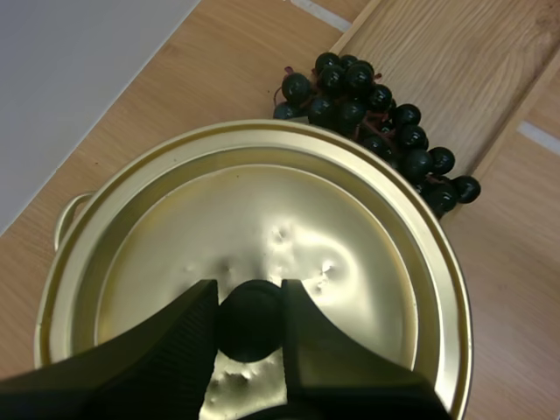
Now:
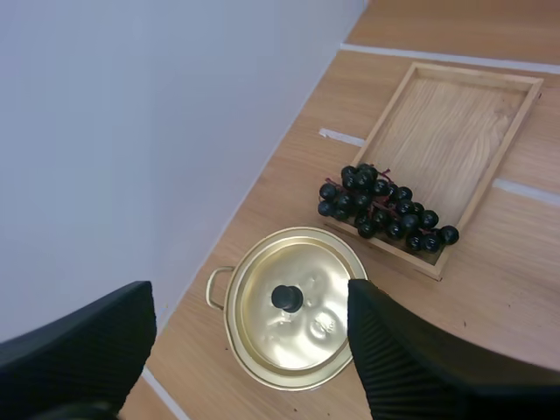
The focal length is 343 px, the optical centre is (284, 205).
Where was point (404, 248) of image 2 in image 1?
hidden
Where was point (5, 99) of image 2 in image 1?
out of view
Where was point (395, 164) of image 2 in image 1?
[390, 66]
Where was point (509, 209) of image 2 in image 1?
[527, 162]
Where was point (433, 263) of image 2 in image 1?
hidden
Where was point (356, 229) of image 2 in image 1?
hidden
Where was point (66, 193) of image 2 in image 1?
out of view
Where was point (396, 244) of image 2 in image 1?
hidden
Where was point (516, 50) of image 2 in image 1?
out of view
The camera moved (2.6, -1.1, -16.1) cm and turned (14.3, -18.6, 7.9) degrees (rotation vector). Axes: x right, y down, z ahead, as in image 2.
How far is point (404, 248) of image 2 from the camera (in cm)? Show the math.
Match in image 1: hidden, so can't triangulate
Depth ≈ 37.9 cm
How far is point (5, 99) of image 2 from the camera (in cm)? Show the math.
Match in image 1: out of view, so can't triangulate
Depth ≈ 26.6 cm
